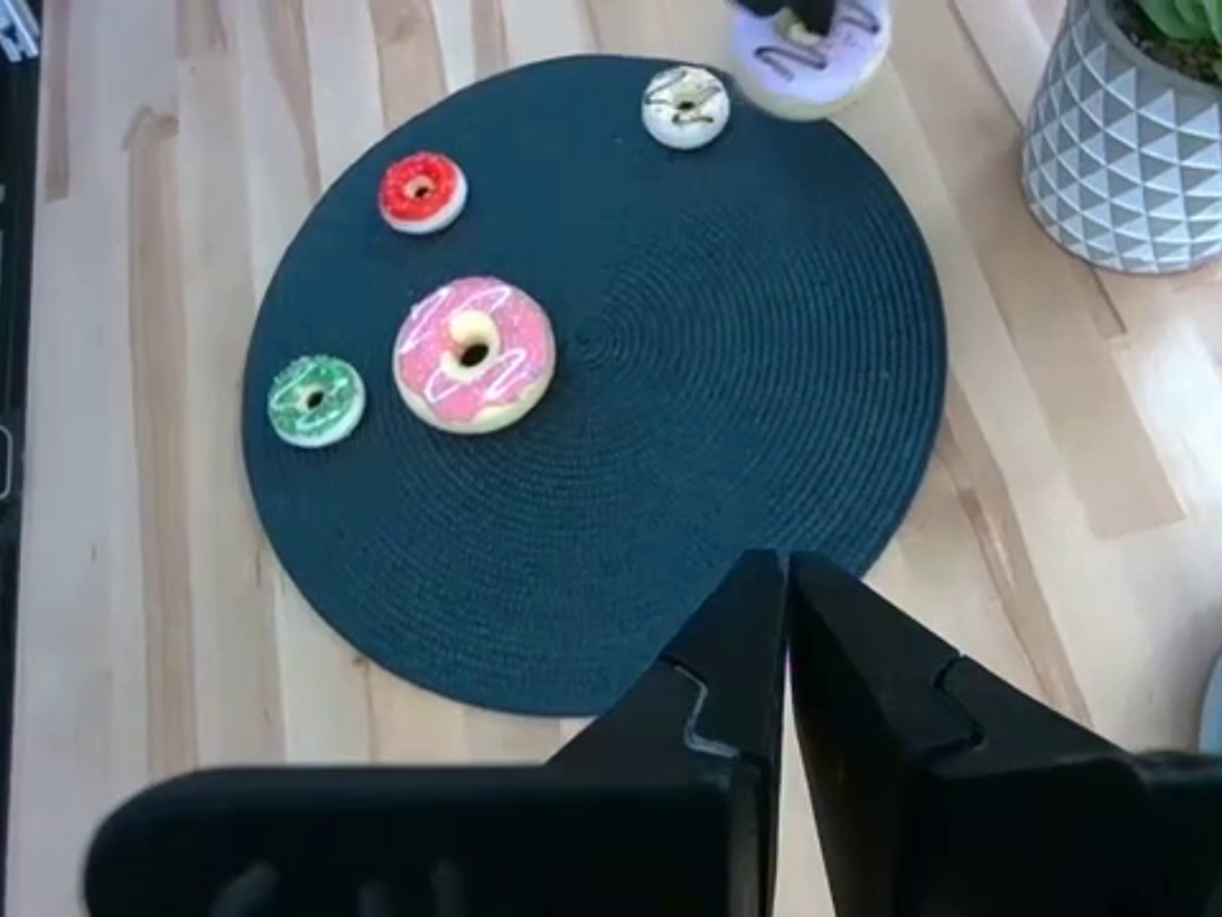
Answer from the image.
1. Measuring in pixels up from the bottom edge of the photo, is the small cream donut at [686, 98] at a greater height than the pink donut at [477, 334]?
yes
2. If the pink donut at [477, 334] were pushed straight away from the small cream donut at [686, 98], which way would it move from the camera's view, right or left?
left
3. If the pink donut at [477, 334] and the small cream donut at [686, 98] exchange spots in this image, where does the small cream donut at [686, 98] sit relative to the pink donut at [477, 334], left or right?
left
4. Scanning the photo from top to bottom, do you reach the pink donut at [477, 334] before the small cream donut at [686, 98]?
no
